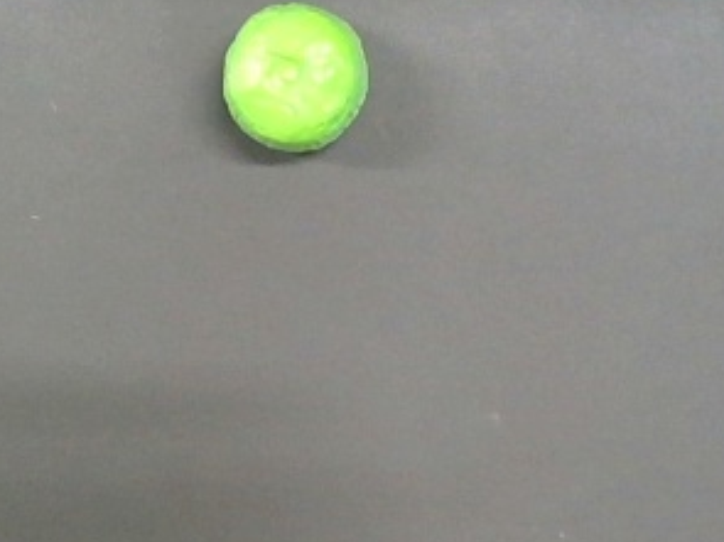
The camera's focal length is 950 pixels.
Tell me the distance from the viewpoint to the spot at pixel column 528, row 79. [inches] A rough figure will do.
21 in
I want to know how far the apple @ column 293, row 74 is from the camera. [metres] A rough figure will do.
0.46 m
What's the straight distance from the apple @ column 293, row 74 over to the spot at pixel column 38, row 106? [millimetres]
166 mm
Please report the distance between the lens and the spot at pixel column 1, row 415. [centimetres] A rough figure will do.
56 cm
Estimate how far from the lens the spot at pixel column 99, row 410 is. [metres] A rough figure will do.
0.56 m
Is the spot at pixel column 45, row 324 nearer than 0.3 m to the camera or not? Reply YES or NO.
NO
